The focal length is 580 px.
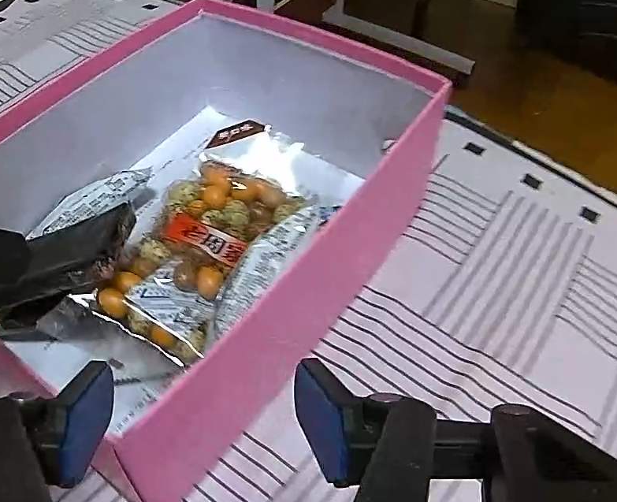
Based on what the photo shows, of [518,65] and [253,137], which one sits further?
[518,65]

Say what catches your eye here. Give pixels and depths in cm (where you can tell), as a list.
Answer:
- pink box (376, 231)
- black snack packet (76, 247): 29.1 cm

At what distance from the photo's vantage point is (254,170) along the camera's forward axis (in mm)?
401

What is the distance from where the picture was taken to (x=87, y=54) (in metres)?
0.534

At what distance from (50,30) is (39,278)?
418mm

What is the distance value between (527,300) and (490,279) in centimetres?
3.0

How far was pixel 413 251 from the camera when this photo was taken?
40.4 centimetres

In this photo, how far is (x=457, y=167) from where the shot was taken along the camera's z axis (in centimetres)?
46.3

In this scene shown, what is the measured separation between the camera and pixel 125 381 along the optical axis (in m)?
0.309

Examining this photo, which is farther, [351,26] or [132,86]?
[351,26]

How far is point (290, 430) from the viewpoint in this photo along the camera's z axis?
12.35 inches

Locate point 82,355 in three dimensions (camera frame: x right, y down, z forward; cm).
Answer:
(-13.4, 6.3, 33.0)

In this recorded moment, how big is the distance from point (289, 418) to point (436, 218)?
0.618 feet

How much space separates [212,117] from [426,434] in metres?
0.436

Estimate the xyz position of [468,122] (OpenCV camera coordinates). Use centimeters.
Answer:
(15.0, -11.6, 51.9)

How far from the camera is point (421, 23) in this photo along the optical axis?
4.464 ft

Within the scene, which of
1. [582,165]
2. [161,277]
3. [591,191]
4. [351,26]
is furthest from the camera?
[351,26]

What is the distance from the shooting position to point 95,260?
28.3cm
